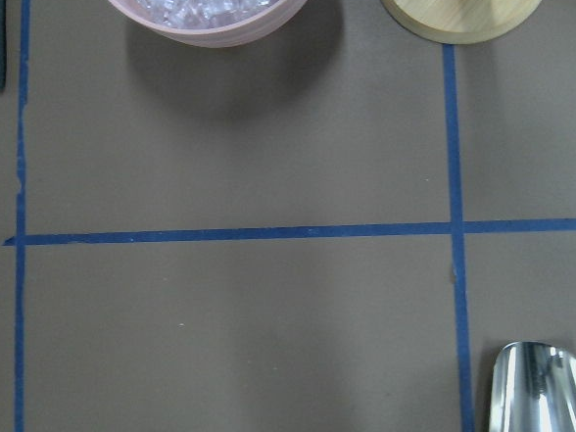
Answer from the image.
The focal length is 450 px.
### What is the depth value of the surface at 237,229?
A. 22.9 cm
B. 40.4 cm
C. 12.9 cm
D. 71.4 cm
B

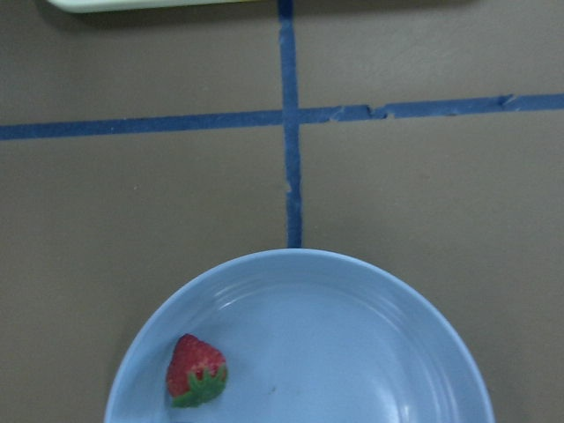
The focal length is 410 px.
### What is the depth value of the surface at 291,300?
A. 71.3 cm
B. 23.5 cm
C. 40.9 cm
B

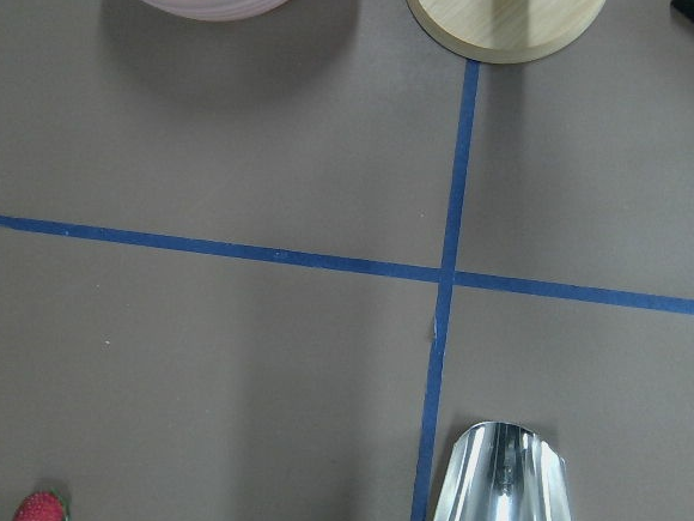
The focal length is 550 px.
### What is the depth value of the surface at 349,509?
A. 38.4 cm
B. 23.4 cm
A

